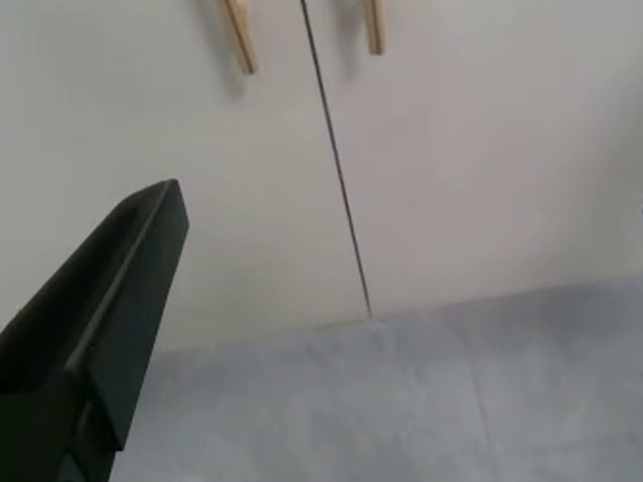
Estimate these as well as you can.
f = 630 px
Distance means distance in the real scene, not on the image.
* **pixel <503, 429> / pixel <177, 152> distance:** 55.4 cm.
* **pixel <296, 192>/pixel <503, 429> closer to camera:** Pixel <296, 192>.
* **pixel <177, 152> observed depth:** 46.6 cm.
